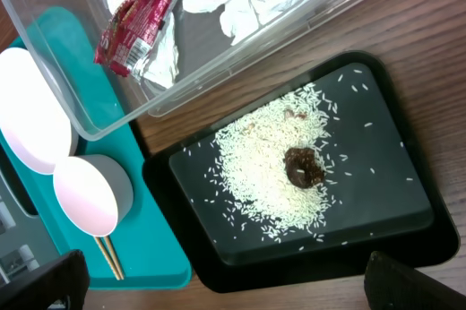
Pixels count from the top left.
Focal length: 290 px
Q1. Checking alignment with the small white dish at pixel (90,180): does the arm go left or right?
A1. left

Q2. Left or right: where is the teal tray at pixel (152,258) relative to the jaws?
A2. left

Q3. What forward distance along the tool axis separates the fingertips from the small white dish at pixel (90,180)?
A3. 29.0 cm

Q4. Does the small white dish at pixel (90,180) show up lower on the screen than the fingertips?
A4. no

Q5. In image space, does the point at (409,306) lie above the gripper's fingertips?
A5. no

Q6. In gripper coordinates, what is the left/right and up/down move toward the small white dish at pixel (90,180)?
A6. left 19.3 cm, then down 12.7 cm

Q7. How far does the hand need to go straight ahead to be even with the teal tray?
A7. 27.3 cm

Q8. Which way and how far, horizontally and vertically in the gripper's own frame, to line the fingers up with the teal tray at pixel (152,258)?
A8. left 11.4 cm, then down 25.4 cm

